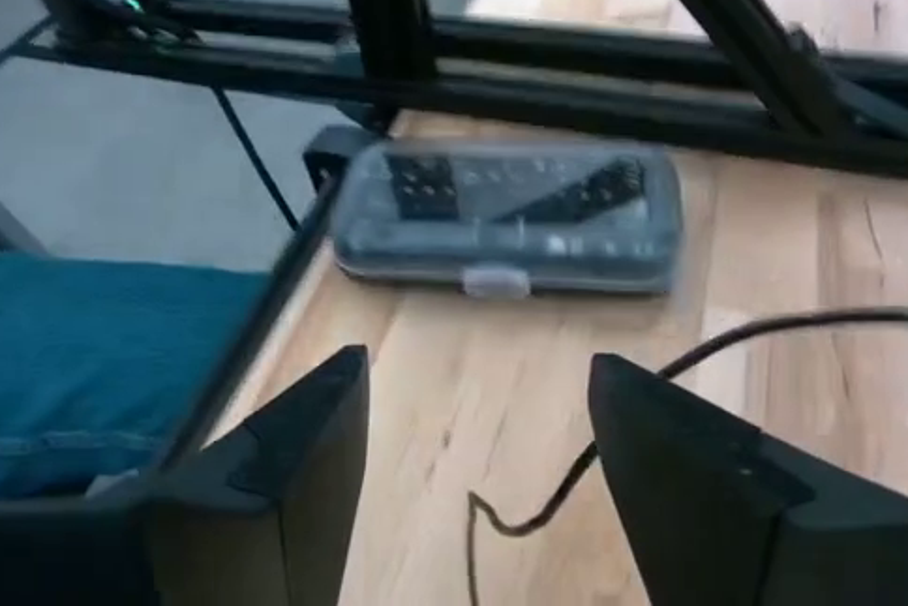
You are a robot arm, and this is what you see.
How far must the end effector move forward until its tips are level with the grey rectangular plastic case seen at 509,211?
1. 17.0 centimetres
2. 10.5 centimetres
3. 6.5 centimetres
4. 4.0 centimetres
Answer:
1
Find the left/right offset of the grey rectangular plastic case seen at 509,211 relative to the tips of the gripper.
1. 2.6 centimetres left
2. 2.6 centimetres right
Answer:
2
